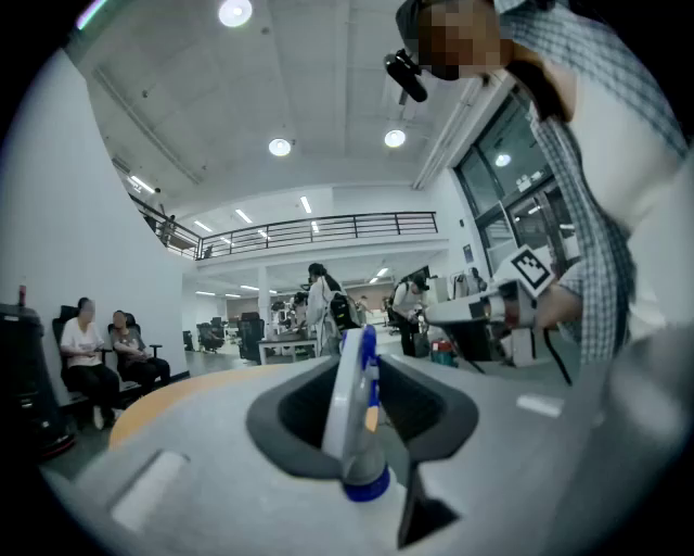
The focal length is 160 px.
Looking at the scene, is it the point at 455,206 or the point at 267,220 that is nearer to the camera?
the point at 455,206

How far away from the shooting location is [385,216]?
3.969 metres

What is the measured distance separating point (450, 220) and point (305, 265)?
12.036 feet

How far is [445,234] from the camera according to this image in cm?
379.9

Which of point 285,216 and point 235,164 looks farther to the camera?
point 285,216

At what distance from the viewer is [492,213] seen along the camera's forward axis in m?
2.625

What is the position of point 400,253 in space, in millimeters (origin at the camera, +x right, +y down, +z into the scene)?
(1201, -533, 3772)

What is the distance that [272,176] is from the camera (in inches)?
140.78

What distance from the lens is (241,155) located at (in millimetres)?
3078

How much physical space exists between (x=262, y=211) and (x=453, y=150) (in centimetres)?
520.0

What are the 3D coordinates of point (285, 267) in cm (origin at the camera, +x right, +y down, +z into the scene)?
(-147.8, -19.1, 360.6)

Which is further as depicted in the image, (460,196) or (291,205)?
(291,205)

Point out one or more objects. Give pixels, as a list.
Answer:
- bottle (352, 413)
- blue collar (367, 482)

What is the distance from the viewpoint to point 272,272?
3.765m

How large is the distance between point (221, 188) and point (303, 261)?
316.0 centimetres

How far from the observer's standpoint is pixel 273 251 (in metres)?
3.392

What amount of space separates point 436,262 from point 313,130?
457.7 centimetres

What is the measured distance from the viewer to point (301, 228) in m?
3.783
